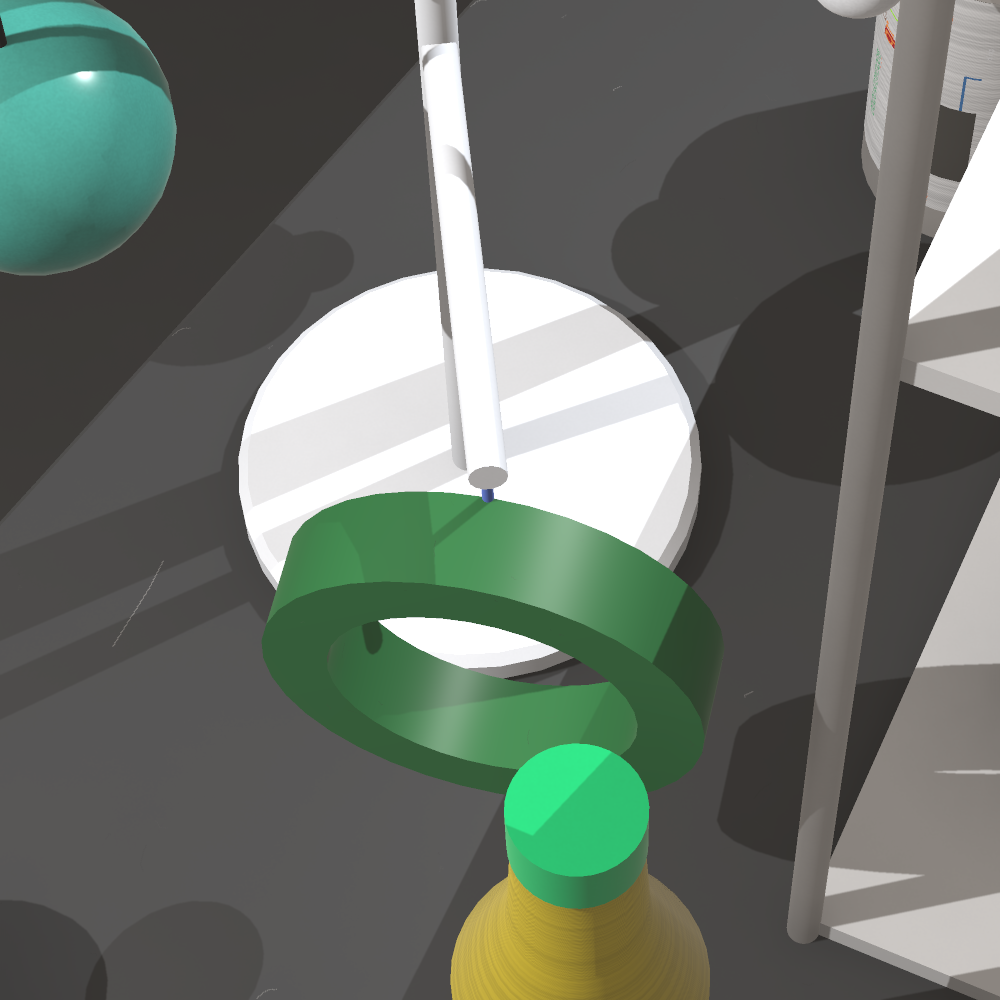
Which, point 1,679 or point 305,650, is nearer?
point 305,650

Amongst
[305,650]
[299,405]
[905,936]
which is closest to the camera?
[305,650]

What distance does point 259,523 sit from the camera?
96.3cm

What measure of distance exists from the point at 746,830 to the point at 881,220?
35.1 cm

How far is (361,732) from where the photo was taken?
0.816 meters

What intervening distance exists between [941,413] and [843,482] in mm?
305

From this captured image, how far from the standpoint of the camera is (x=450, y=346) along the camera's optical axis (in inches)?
35.88

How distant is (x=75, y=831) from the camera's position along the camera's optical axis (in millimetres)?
931

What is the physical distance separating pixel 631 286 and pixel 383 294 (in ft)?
0.255

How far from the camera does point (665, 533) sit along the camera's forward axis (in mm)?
957

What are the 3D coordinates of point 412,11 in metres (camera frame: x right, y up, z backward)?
(-0.055, 0.307, -2.069)

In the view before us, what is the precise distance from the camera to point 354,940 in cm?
91.2

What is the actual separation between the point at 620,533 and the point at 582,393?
4.9cm

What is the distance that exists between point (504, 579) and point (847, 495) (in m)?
0.086

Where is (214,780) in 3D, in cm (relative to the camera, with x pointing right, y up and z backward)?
(-8.1, -8.0, -93.8)

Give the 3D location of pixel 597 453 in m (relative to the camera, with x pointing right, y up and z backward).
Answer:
(0.029, 0.014, -0.971)

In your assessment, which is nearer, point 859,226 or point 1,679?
point 1,679

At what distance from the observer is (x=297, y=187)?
2.005m

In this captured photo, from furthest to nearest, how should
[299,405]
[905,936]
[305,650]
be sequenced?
[299,405] → [905,936] → [305,650]

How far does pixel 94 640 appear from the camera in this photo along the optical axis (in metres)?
0.961

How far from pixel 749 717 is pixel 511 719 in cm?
14.0

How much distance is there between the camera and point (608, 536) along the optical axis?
749 mm
